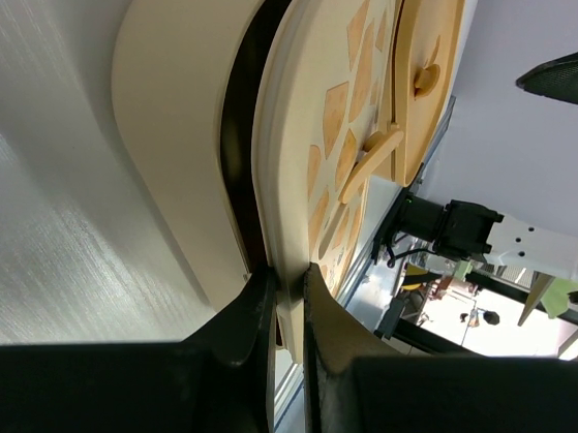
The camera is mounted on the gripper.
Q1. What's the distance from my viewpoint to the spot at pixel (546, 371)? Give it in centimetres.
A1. About 3.2 centimetres

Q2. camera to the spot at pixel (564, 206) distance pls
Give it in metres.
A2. About 0.858 metres

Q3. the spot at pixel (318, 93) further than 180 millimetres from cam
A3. Nope

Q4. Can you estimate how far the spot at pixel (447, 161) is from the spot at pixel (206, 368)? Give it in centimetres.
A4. About 97.9 centimetres

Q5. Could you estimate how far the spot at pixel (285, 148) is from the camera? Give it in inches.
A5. About 3.6 inches

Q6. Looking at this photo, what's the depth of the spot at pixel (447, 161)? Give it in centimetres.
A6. About 93.4 centimetres

